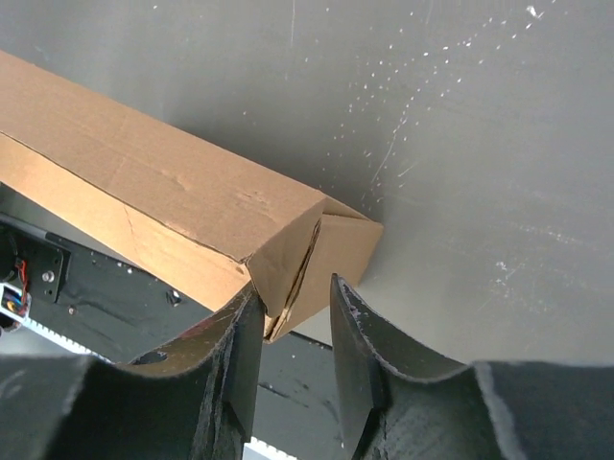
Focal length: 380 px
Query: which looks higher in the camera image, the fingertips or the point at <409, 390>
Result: The fingertips.
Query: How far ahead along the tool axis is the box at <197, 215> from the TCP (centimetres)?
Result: 2.8 cm.
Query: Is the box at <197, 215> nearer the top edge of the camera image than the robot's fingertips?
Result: Yes.
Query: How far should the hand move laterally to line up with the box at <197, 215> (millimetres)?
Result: 43 mm to the left.
